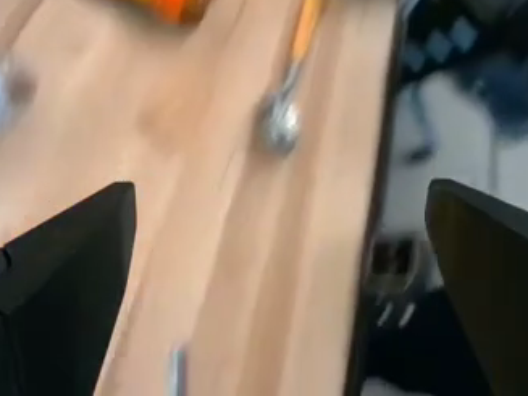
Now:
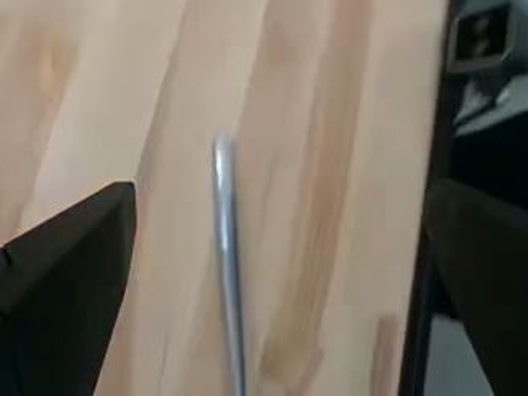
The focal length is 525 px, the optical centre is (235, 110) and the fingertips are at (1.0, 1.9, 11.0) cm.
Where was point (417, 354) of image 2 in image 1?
out of view
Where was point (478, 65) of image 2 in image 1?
[389, 283]
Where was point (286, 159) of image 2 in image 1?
[229, 367]
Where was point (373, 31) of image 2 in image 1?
[307, 243]
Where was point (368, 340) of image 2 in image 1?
out of view
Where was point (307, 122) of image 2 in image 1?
[249, 327]
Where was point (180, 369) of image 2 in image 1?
out of view
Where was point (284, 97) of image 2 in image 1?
[232, 306]
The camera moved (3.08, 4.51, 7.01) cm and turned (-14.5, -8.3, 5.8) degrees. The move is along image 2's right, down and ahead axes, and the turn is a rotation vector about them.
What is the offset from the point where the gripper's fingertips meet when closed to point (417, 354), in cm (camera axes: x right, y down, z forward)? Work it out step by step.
In image 1: out of view, so can't triangulate
Estimated depth ~ 31.2 cm
Right of the camera ~ 10.9 cm
Down from the camera ~ 14.7 cm
Offset = (right, down, depth) - fingertips = (10.9, 14.7, 31.2) - (1.0, 1.9, 11.0) = (9.9, 12.8, 20.2) cm
Would the fingertips close on that exact spot? no
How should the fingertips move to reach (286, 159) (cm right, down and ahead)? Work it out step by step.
In image 1: (229, 367)
Lens distortion: small
Without the rotation = (229, 367) rotated by (14.5, 8.3, -5.8) degrees = (321, 215)
Disparity in y = 215 - 159 = 56 px
Pixels from centre = 215 - 110 = 105 px
Depth = (focal length * move down - pixels from centre * move ahead) / disparity = (525 * 4.51 - 105 * 7.01) / 56 = (2367.75 - 736.05) / 56 = 1631.7 / 56 = 29.1 cm
Right of the camera = (x - centre x) * depth / focal length = (286 - 235) * 29.1 / 525 = 2.8 cm
Down from the camera = (y - centre y) * depth / focal length = (159 - 110) * 29.1 / 525 = 2.7 cm
Offset = (right, down, depth) - fingertips = (2.8, 2.7, 29.1) - (1.0, 1.9, 11.0) = (1.8, 0.8, 18.1) cm
Would the fingertips close on that exact spot? no
